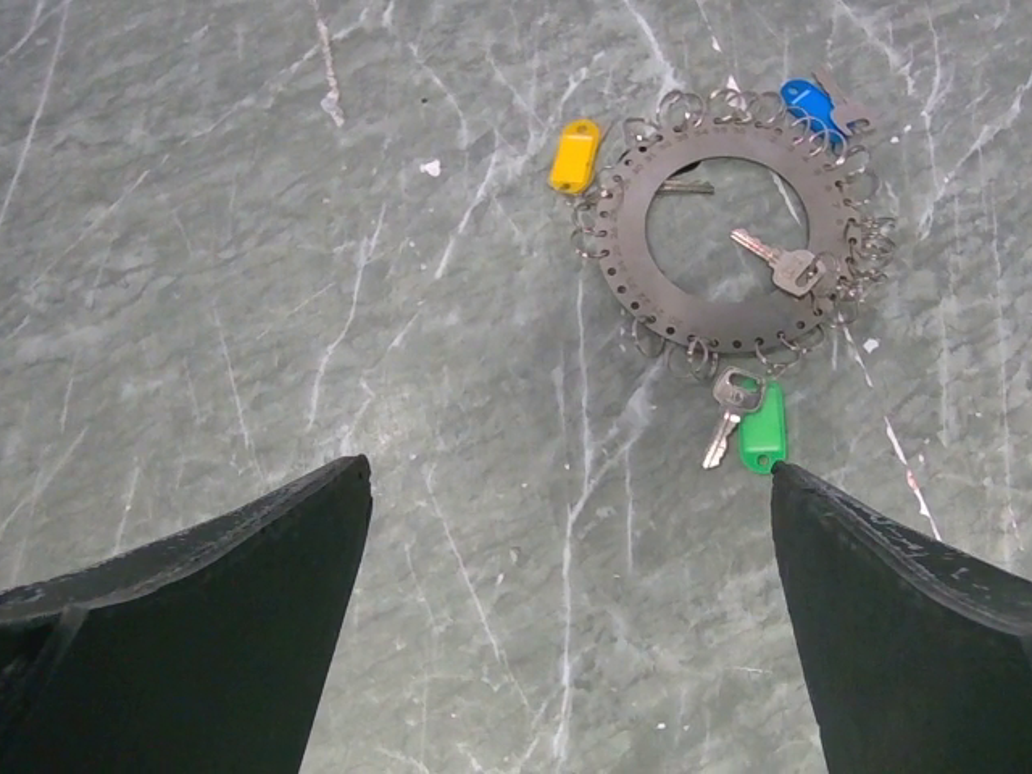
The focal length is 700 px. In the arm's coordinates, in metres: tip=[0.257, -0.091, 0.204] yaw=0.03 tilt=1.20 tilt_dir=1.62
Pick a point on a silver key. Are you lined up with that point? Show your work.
Silver key: at (800, 270)
Spot straight below the gripper: (606, 554)
Offset right in the picture ≈ 0.100 m
Offset up in the picture ≈ 0.141 m
Picture right, in the arm's axes = (cos(yaw), sin(yaw)) = (cos(0.03), sin(0.03)) = (1.000, 0.030)
Picture up, in the arm's axes = (-sin(yaw), cos(yaw)) = (-0.030, 1.000)
Move = offset right * picture right + offset up * picture up = 0.100 * (1.000, 0.030) + 0.141 * (-0.030, 1.000) = (0.096, 0.144) m
Goal = tip + move = (0.257, -0.091) + (0.096, 0.144) = (0.353, 0.053) m
Length of the move = sqrt(0.096^2 + 0.144^2) = 0.173 m
Lined up (within 0.02 m)? 0.173 >= 0.02, so no
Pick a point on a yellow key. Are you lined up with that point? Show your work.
Yellow key: at (581, 136)
Spot straight below the gripper: (606, 554)
Offset right in the picture ≈ -0.014 m
Offset up in the picture ≈ 0.229 m
Picture right, in the arm's axes = (cos(yaw), sin(yaw)) = (cos(0.03), sin(0.03)) = (1.000, 0.030)
Picture up, in the arm's axes = (-sin(yaw), cos(yaw)) = (-0.030, 1.000)
Move = offset right * picture right + offset up * picture up = -0.014 * (1.000, 0.030) + 0.229 * (-0.030, 1.000) = (-0.021, 0.229) m
Goal = tip + move = (0.257, -0.091) + (-0.021, 0.229) = (0.236, 0.138) m
Length of the move = sqrt((-0.021)^2 + 0.229^2) = 0.230 m
Lined up (within 0.02 m)? 0.230 >= 0.02, so no
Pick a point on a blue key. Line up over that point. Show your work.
Blue key: at (810, 104)
Spot straight below the gripper: (606, 554)
Offset right in the picture ≈ 0.114 m
Offset up in the picture ≈ 0.245 m
Picture right, in the arm's axes = (cos(yaw), sin(yaw)) = (cos(0.03), sin(0.03)) = (1.000, 0.030)
Picture up, in the arm's axes = (-sin(yaw), cos(yaw)) = (-0.030, 1.000)
Move = offset right * picture right + offset up * picture up = 0.114 * (1.000, 0.030) + 0.245 * (-0.030, 1.000) = (0.107, 0.248) m
Goal = tip + move = (0.257, -0.091) + (0.107, 0.248) = (0.364, 0.157) m
Length of the move = sqrt(0.107^2 + 0.248^2) = 0.270 m
Lined up already (within 0.02 m)? 0.270 >= 0.02, so no
